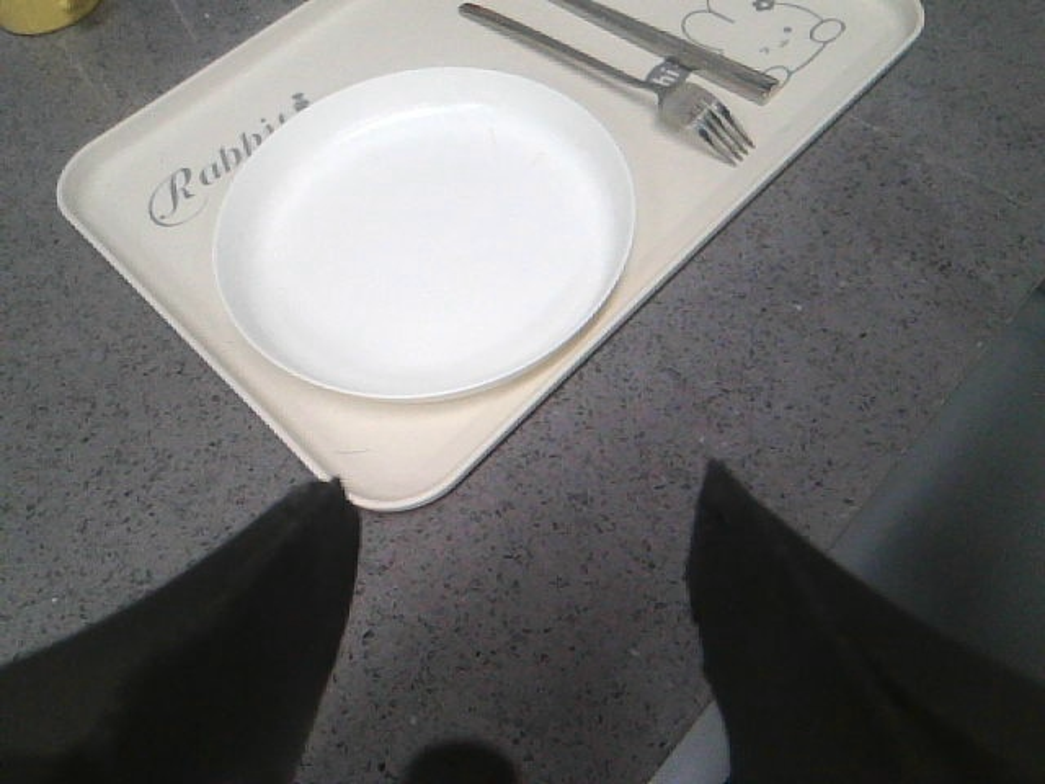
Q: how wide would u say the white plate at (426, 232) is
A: 18.2 cm
